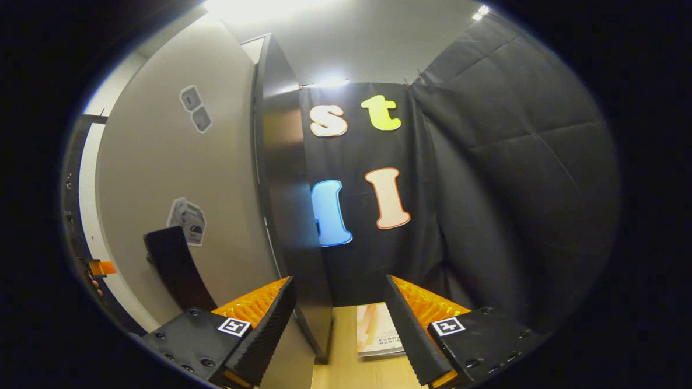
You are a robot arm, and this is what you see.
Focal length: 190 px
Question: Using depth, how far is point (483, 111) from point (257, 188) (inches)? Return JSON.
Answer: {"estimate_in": 29}

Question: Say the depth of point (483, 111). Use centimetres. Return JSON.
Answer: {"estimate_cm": 46}

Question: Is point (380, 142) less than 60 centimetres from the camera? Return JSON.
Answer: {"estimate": false}

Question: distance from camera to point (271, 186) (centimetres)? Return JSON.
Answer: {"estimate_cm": 29}

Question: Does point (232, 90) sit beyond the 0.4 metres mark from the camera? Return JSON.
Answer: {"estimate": false}

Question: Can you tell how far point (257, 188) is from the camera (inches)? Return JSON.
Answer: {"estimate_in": 11}

